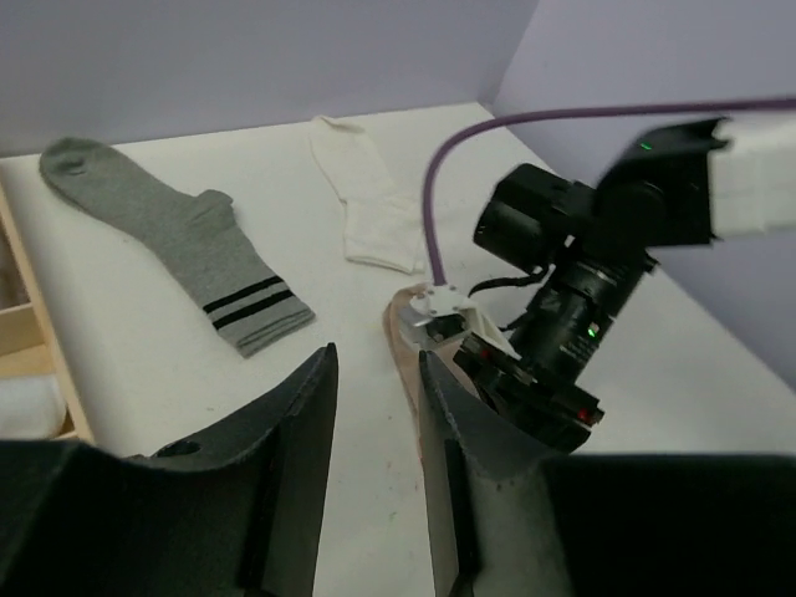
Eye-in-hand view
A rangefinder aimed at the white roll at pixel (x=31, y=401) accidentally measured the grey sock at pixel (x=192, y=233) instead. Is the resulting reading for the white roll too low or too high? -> Too high
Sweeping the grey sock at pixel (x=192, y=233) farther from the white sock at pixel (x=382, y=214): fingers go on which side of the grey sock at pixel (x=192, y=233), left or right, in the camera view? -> Right
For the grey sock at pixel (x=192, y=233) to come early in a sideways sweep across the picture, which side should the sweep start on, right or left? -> Left
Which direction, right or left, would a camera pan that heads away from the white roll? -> Right
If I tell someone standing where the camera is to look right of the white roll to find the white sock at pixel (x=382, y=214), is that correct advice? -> Yes
